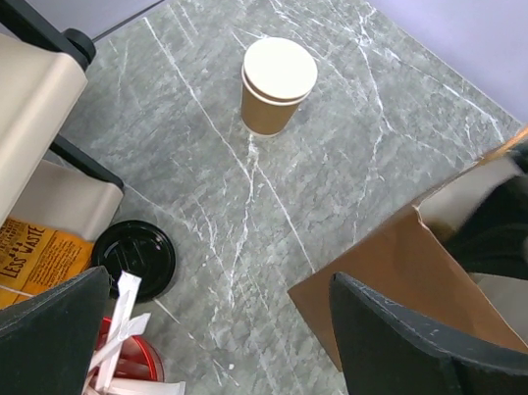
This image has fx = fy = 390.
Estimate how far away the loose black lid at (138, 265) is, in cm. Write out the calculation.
Physical span ≈ 9.1 cm
Edges: (112, 225), (157, 294)
Apparent span = √((157 − 112)² + (294 − 225)²) = 82 px
Depth = focal length × physical span ÷ apparent span = 390 × 9.1 ÷ 82 = 43.3 cm
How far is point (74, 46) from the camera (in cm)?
27.1
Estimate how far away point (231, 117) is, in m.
0.541
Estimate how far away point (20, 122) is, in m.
0.245
